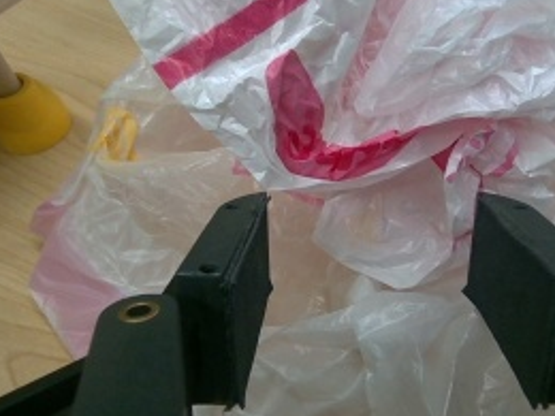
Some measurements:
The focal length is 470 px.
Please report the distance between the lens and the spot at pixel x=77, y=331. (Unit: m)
0.174 m.

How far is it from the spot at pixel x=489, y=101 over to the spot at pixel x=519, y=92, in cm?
0.7 cm.

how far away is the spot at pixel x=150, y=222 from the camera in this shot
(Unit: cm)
17.0 cm.

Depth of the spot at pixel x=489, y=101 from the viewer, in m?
0.102 m.

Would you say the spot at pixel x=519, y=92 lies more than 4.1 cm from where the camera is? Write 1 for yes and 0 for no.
1

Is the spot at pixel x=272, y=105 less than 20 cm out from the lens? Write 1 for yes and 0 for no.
1

